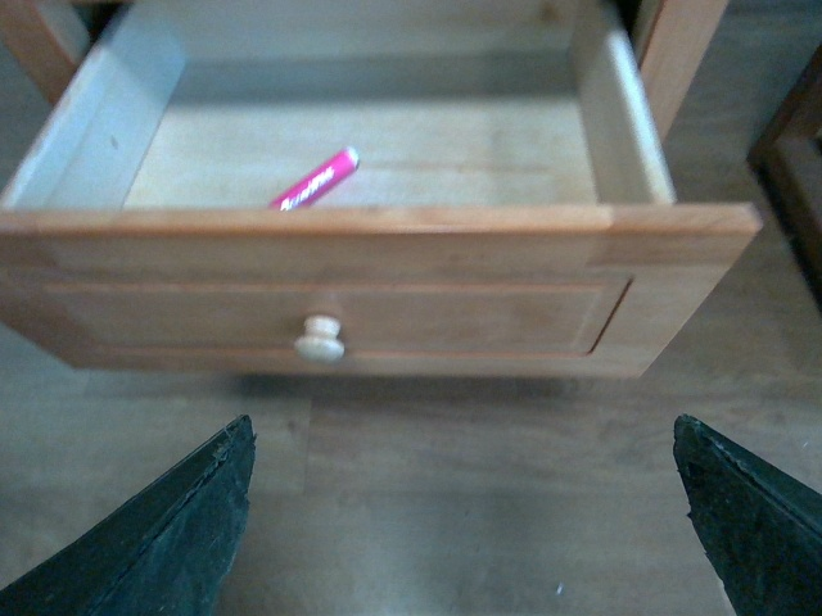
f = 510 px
How far forward along the approach axis does the drawer near (385, 276) sit relative to the gripper's fingertips in mm? Tell me briefly. It's 129 millimetres.
Where does the drawer near (385, 276) sit laterally compared with the fingertips in mm? Tell me briefly. 20 millimetres left.
